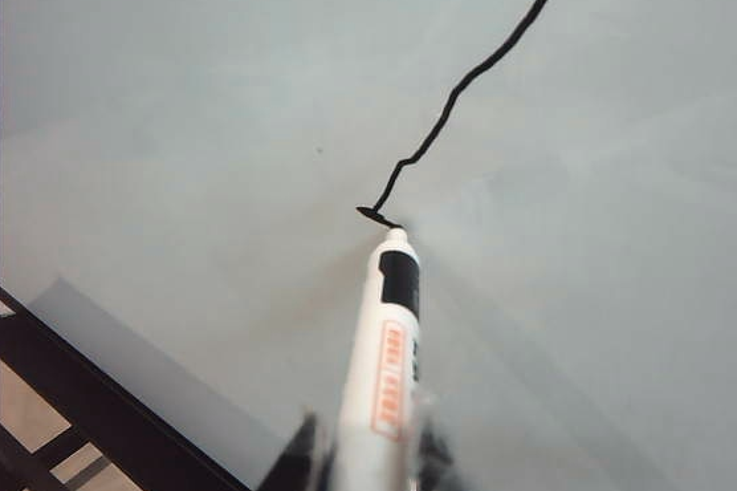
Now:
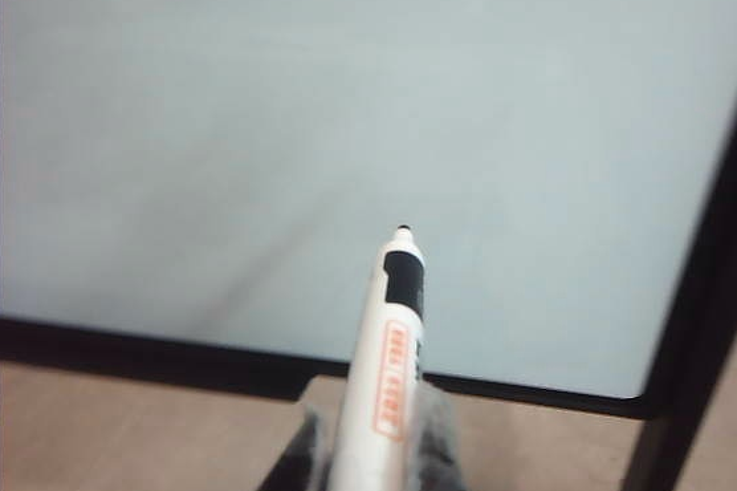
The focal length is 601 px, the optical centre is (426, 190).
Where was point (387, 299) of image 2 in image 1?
moved
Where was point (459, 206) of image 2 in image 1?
out of view
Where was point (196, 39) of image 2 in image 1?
out of view
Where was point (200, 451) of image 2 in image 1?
out of view
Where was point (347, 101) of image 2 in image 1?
out of view
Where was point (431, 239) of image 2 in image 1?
out of view
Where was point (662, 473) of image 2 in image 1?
out of view
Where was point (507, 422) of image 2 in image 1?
out of view
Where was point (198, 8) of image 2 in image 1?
out of view
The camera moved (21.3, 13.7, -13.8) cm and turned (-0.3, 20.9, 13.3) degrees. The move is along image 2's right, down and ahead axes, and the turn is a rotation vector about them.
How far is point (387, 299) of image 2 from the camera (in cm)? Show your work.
Match in image 1: it moved, so can't triangulate
Estimated depth ~ 13.5 cm
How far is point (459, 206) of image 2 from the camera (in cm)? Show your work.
Match in image 1: out of view, so can't triangulate
Estimated depth ~ 33.8 cm
